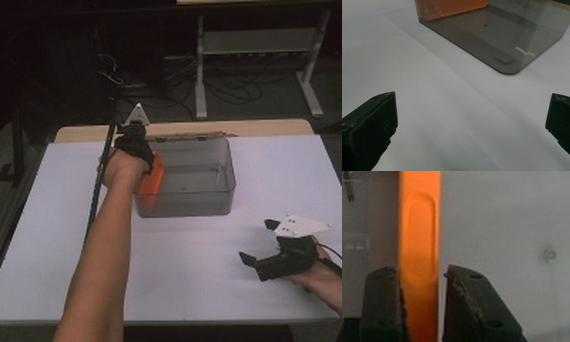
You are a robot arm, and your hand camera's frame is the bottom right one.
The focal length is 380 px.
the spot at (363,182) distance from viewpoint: 17.7 cm
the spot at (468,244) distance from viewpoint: 19.2 cm
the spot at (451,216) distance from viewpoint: 19.0 cm
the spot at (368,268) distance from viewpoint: 17.8 cm
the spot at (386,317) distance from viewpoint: 7.9 cm
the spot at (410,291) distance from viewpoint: 9.1 cm
